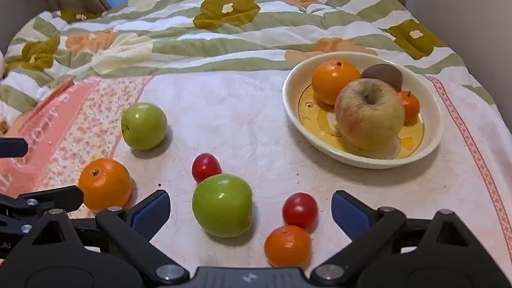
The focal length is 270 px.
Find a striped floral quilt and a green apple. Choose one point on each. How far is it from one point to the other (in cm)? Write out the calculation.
Striped floral quilt: pixel (179, 25), depth ≈ 93.4 cm
Green apple: pixel (222, 205), depth ≈ 20.3 cm
Gap across the image ≈ 49.8 cm
Depth gap = 93.4 - 20.3 = 73.1 cm
Straight-line distance = sqrt(gap across the image^2 + depth gap^2) = sqrt(49.8^2 + 73.1^2) = 88.5 cm
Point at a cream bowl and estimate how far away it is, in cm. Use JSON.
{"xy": [354, 160], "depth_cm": 23.0}
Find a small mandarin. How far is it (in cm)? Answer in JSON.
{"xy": [287, 245], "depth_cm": 18.9}
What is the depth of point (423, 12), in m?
1.080
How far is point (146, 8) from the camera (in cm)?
111.0
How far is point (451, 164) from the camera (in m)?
0.250
